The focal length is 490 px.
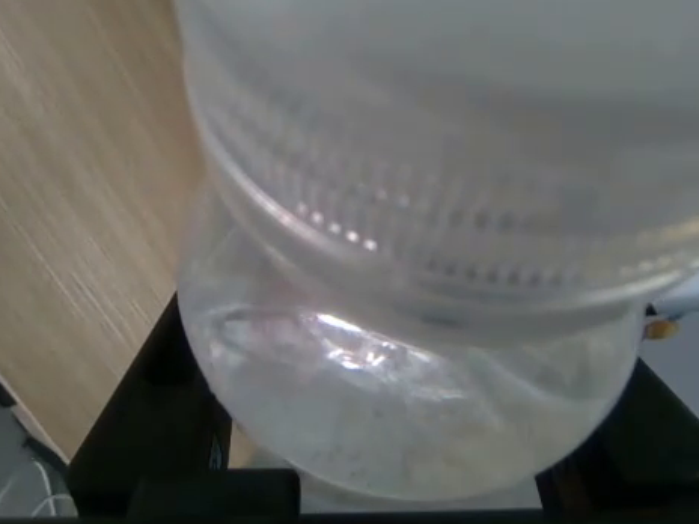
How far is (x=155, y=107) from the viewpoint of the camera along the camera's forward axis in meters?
0.334

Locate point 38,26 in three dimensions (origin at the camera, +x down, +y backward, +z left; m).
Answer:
(-0.158, -0.313, 0.208)

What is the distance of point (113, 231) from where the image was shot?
1.185 feet

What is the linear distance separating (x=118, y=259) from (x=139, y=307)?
0.043 m

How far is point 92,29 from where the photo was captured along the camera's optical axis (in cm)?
31.9

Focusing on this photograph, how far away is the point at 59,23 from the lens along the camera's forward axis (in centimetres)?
31.7

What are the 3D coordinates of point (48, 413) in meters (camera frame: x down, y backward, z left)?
(0.107, -0.332, 0.211)

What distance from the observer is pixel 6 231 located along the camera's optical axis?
327mm

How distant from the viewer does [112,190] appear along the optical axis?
0.356 meters

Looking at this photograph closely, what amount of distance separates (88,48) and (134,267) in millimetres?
163

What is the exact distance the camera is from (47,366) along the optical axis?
33.6 centimetres

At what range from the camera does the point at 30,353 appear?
331 mm

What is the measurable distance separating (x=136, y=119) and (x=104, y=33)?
59mm

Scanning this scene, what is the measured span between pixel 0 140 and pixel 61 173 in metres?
0.046

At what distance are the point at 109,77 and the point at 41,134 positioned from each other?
67 millimetres

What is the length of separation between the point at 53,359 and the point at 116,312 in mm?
56

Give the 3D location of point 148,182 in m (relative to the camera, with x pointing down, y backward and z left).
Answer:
(-0.060, -0.362, 0.152)

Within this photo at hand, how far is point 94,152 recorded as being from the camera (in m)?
0.347
